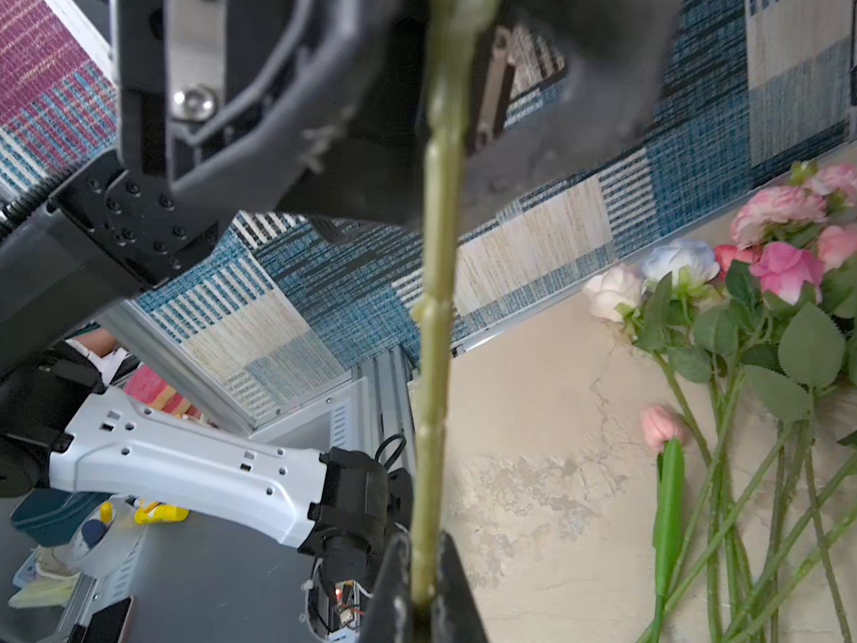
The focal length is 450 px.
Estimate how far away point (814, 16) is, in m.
0.547
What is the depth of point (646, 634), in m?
0.339
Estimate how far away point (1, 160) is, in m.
0.508
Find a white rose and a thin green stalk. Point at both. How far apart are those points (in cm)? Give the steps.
White rose: pixel (613, 289), depth ~ 52.6 cm
Thin green stalk: pixel (845, 628), depth ~ 29.5 cm
Offset in the image plane ~ 22.4 cm
Depth offset = 52.6 - 29.5 = 23.1 cm
Total distance = sqrt(offset in the image plane**2 + depth offset**2) = sqrt(22.4**2 + 23.1**2) = 32.2 cm
